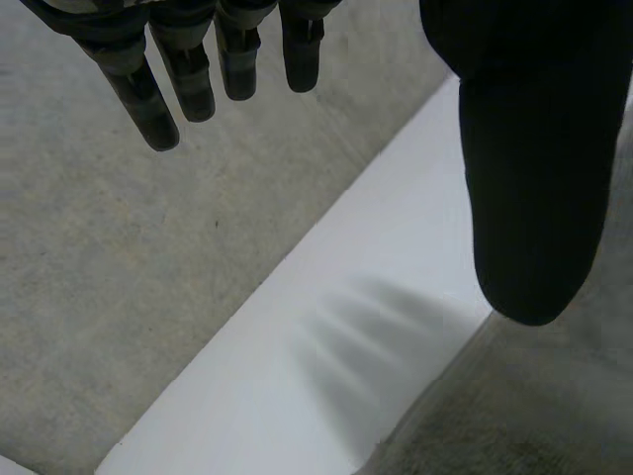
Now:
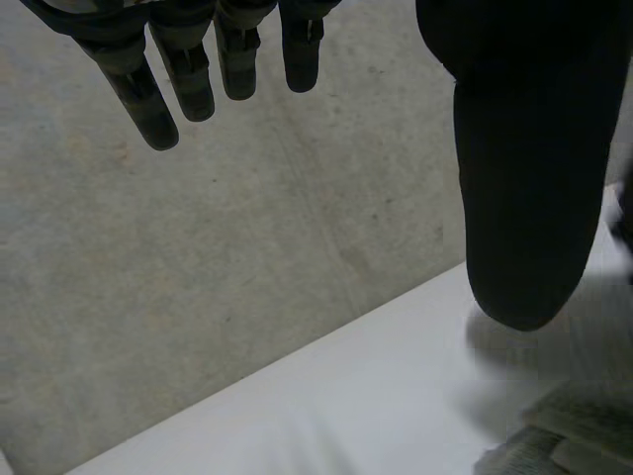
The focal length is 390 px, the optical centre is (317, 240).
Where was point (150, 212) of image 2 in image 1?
[55, 120]
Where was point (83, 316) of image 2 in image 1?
[34, 282]
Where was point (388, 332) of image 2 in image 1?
[410, 164]
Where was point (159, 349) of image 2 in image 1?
[149, 286]
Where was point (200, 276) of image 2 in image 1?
[159, 182]
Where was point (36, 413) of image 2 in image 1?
[37, 409]
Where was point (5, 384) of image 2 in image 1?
out of view
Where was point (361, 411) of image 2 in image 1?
[428, 248]
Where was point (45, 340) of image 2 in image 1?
[0, 328]
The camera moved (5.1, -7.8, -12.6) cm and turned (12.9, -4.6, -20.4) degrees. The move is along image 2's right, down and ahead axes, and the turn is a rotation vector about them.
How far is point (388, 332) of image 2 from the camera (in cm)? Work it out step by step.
Match in image 1: (410, 164)
Lens distortion: small
Corrected for the turn = (410, 164) rotated by (-12.9, 4.6, 20.4) degrees = (448, 293)
Disparity in x = 448 − 388 = 60 px
Pixels from centre = 448 − 317 = 131 px
Depth = (focal length × move right − pixels from centre × move ahead) ÷ disparity = (390 × 5.1 − 131 × (-12.6)) ÷ 60 = (1989 − (-1650.6)) ÷ 60 = 3639.6 ÷ 60 = 60.7 cm
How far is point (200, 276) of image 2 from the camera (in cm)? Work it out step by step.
Match in image 1: (159, 182)
Lens distortion: small
Corrected for the turn = (159, 182) rotated by (-12.9, 4.6, 20.4) degrees = (210, 225)
Disparity in y = 225 − 276 = -51 px
Pixels from centre = 225 − 240 = -15 px
Depth = (focal length × move down − pixels from centre × move ahead) ÷ disparity = (390 × (-7.8) − (-15) × (-12.6)) ÷ (-51) = (-3042 − 189) ÷ (-51) = -3231 ÷ (-51) = 63.4 cm
